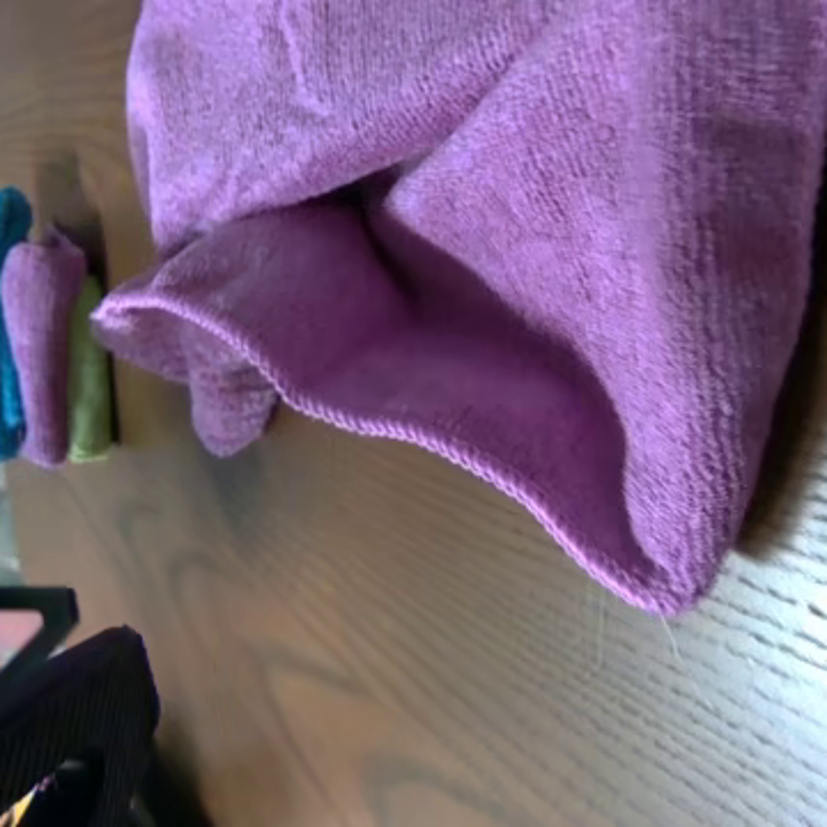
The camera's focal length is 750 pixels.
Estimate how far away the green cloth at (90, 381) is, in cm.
45.6
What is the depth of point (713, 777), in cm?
15.5
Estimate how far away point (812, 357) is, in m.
0.125
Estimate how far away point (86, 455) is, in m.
0.454
